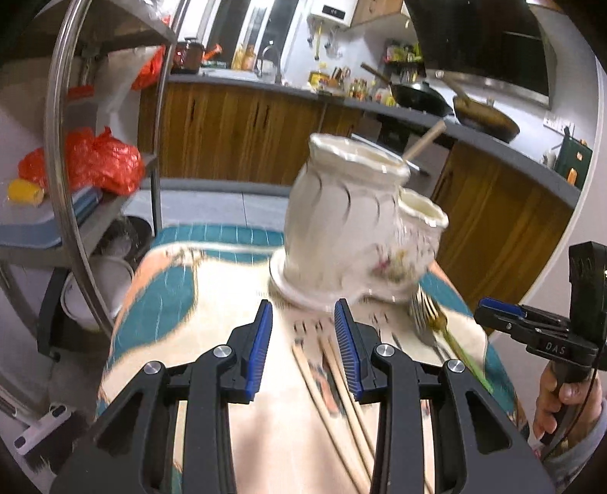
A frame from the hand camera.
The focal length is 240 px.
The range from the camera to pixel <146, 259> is 22.5 cm.
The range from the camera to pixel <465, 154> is 51.5 cm.
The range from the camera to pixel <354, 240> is 16.9 cm.
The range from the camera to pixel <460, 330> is 24.6 cm.
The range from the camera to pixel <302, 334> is 20.3 cm.
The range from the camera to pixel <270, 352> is 17.9 cm.
